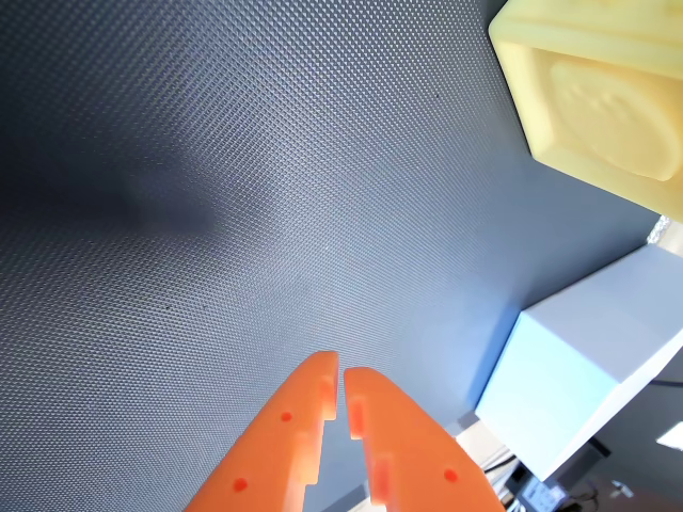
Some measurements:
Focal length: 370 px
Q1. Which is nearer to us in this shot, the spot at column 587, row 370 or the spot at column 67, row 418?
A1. The nearer one is the spot at column 67, row 418.

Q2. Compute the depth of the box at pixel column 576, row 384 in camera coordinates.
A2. Depth: 31.9 cm.

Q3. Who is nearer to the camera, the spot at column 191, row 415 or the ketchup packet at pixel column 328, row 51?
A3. There isn't a ketchup packet in this view.

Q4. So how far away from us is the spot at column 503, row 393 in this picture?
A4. That's 40.6 cm.

